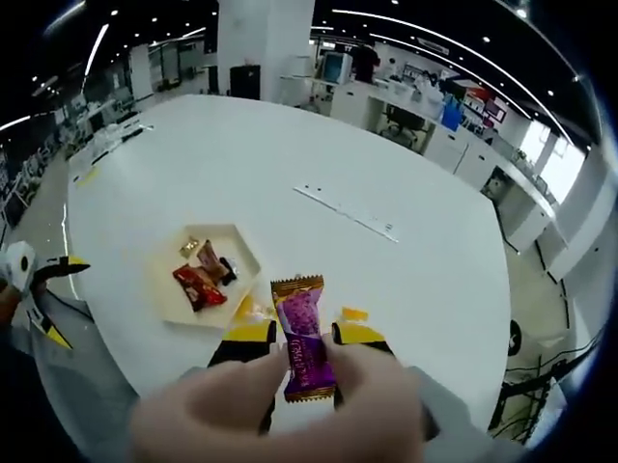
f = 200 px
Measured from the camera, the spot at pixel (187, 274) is 0.300 meters away.
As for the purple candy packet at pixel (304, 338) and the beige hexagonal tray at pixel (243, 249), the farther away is the beige hexagonal tray.
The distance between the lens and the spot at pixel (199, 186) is 0.474 meters.
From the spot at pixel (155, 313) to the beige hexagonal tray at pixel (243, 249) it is 0.203 meters.
